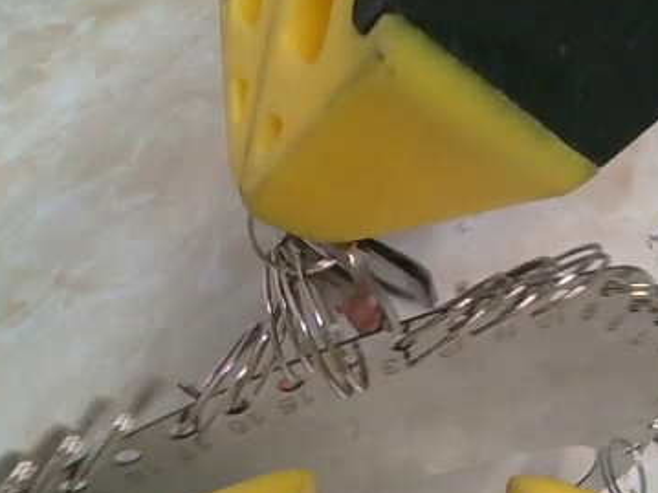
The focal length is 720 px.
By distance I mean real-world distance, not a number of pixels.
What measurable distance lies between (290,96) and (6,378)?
24.2 centimetres

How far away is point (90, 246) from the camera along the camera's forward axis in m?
0.318

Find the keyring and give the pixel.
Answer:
[307, 312]

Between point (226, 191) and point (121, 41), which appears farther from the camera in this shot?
point (121, 41)

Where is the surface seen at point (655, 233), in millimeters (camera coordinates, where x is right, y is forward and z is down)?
(123, 260, -5)

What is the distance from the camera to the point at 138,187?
0.338m

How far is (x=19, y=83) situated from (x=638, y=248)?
1.105ft

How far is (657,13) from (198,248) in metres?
0.249

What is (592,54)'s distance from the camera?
7.2cm

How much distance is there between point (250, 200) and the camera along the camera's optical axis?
9.1cm

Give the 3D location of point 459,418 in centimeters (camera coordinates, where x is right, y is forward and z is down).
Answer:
(2.4, 12.9, 3.1)

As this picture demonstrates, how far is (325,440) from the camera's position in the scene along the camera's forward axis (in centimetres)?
12.4

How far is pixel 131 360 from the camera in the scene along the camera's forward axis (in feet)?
0.901

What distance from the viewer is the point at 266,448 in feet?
0.398

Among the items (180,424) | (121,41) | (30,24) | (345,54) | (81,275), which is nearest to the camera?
(345,54)

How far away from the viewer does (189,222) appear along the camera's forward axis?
315 millimetres

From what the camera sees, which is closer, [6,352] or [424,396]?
[424,396]

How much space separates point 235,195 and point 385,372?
0.212m
